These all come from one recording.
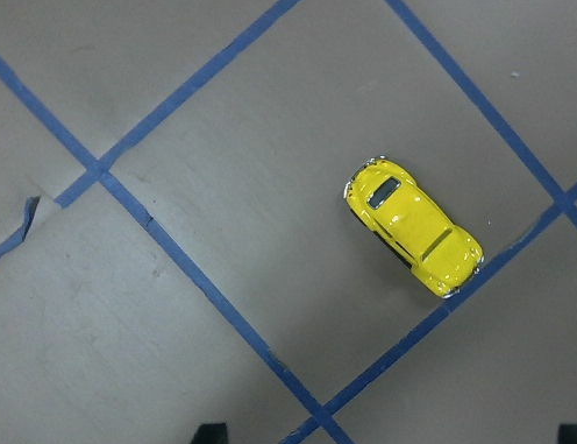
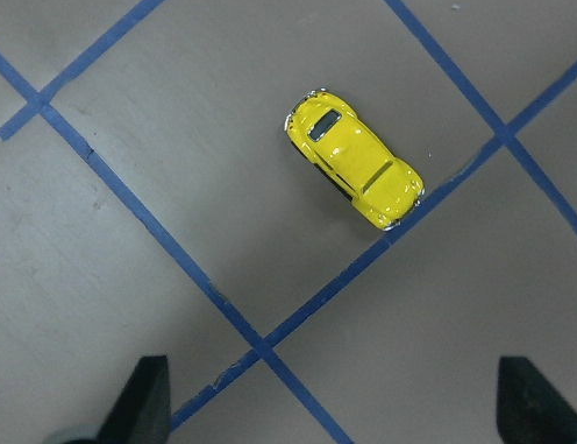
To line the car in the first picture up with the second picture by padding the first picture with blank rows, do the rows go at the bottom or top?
bottom
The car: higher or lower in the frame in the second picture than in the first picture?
higher
